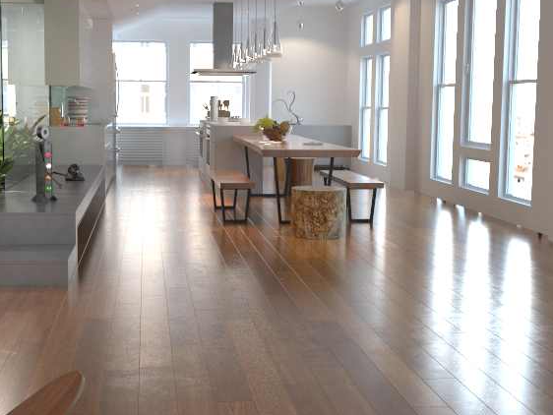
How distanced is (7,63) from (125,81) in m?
7.88

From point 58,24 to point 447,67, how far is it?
14.9 ft

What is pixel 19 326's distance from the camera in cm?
429

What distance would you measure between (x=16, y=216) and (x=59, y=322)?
1.60 m

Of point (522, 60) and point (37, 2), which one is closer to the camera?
point (522, 60)

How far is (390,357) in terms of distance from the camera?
12.8 feet

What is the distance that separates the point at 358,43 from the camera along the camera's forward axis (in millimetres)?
14170

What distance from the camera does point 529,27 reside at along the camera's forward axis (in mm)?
8196

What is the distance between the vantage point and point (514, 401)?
336 cm

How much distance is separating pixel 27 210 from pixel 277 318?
2.19m

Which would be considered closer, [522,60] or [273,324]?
[273,324]

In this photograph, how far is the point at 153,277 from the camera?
5.52 meters

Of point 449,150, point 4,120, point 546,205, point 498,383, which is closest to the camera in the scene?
point 498,383

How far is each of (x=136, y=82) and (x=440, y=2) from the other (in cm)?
639

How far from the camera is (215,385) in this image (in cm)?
347

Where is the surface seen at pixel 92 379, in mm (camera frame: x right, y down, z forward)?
(-742, 694, 3502)

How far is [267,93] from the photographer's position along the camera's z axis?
15253 millimetres

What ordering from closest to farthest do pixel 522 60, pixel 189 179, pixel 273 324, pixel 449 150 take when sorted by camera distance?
pixel 273 324 → pixel 522 60 → pixel 449 150 → pixel 189 179

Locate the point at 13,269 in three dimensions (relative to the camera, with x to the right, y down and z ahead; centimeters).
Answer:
(-159, 38, 521)

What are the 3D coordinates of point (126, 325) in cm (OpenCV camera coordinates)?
(-75, 59, 435)

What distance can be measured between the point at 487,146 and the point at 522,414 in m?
6.13

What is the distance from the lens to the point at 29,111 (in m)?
8.56

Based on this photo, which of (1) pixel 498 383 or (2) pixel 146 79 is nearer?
(1) pixel 498 383
